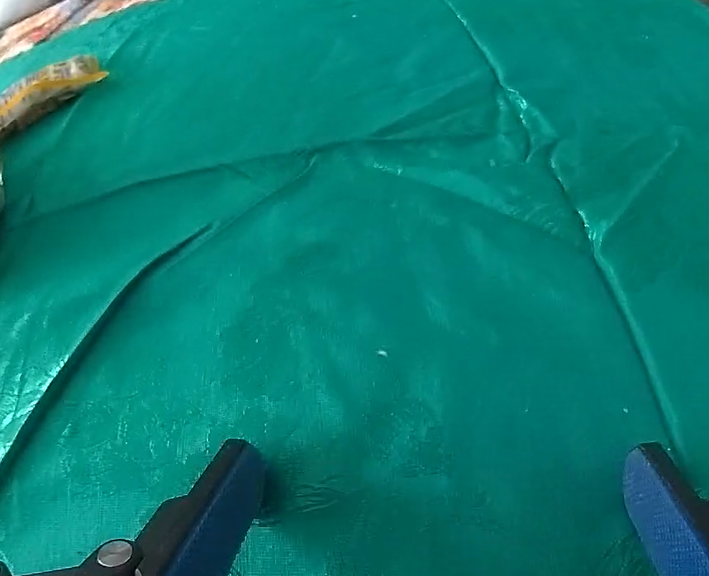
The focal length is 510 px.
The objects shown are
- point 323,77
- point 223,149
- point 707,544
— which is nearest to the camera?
point 707,544

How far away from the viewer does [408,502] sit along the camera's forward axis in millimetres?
111

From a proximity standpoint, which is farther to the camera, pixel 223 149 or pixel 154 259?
pixel 223 149

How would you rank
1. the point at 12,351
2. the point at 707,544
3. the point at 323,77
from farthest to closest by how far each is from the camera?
the point at 323,77 → the point at 12,351 → the point at 707,544

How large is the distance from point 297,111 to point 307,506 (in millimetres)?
177

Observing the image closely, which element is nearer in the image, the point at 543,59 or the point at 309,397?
the point at 309,397

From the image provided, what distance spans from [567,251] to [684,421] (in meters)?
0.07

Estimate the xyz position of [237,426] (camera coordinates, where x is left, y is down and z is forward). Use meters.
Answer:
(0.032, 0.036, 0.131)

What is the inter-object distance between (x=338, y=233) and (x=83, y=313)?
0.10m

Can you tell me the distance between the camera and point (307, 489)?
0.12 metres

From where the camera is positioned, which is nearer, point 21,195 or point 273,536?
point 273,536

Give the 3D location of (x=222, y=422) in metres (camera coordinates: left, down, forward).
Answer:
(0.036, 0.036, 0.132)

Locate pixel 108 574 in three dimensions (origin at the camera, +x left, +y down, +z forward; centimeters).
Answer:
(4.2, 4.5, 6.6)

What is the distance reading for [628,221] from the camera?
0.520 ft

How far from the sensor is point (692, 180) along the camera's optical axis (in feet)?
0.55

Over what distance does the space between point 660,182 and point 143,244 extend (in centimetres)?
20.1

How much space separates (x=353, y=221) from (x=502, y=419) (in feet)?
0.28

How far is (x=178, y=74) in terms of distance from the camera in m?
0.29

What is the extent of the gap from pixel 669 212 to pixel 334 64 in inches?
7.35

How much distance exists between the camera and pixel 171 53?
317 mm

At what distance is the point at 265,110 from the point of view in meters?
0.24

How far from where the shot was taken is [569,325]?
0.444 ft

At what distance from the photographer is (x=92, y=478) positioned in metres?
0.13
